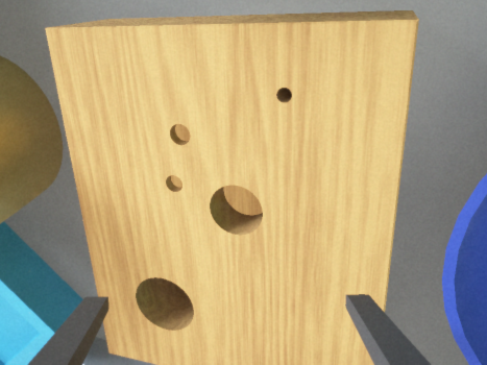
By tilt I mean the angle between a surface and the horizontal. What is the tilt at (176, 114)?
0 deg
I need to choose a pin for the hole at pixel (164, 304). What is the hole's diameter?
2 cm
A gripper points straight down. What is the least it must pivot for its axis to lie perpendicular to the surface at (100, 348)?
90 deg
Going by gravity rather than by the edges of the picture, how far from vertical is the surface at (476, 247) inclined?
34 deg
